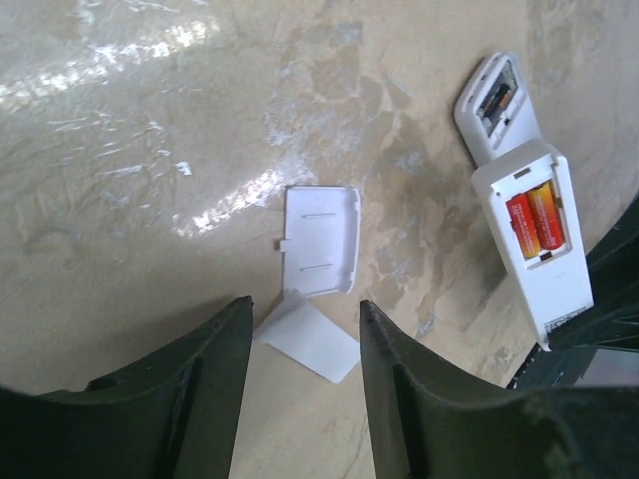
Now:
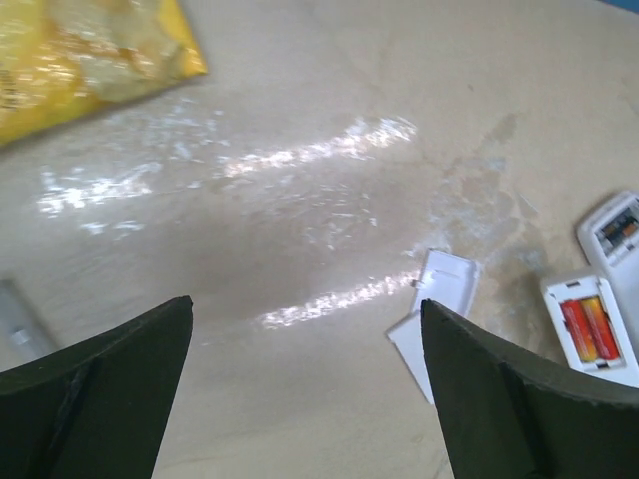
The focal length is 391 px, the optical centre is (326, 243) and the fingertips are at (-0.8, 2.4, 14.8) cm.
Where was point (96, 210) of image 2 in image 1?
out of view
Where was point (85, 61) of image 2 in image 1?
out of view
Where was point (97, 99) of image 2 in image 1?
out of view
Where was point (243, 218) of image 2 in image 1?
out of view
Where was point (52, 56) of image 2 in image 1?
out of view
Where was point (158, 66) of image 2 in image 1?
out of view
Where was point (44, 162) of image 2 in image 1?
out of view
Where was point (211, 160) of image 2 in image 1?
out of view
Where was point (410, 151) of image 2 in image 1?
[213, 24]
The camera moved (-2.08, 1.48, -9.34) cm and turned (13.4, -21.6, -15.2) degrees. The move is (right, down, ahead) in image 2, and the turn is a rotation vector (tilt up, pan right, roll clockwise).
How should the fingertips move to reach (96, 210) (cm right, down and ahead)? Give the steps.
Same point in image 1: out of view, so can't triangulate
Depth ~ 19.7 cm
Right of the camera = (x - centre x) * depth / focal length = (96 - 326) * 19.7 / 391 = -11.6 cm
Down from the camera = (y - centre y) * depth / focal length = (210 - 243) * 19.7 / 391 = -1.7 cm
From the fingertips = (right, down, depth) - fingertips = (-11.6, -1.7, 19.7) - (-0.8, 2.4, 14.8) = (-10.8, -4.1, 4.9) cm
Between the fingers? no
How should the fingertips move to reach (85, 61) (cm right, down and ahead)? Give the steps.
Same point in image 1: out of view, so can't triangulate
Depth ~ 16.9 cm
Right of the camera ~ -10.6 cm
Down from the camera ~ -8.0 cm
From the fingertips = (right, down, depth) - fingertips = (-10.6, -8.0, 16.9) - (-0.8, 2.4, 14.8) = (-9.8, -10.4, 2.1) cm
Between the fingers? no
